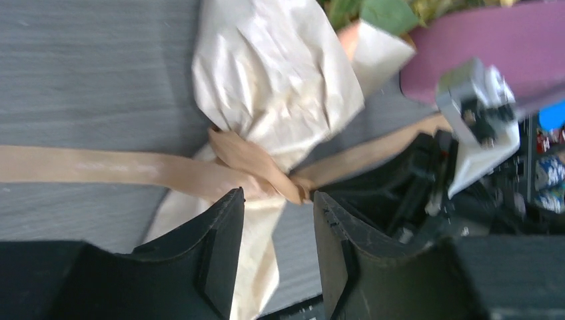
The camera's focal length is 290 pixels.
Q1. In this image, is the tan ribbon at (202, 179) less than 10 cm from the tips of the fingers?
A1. Yep.

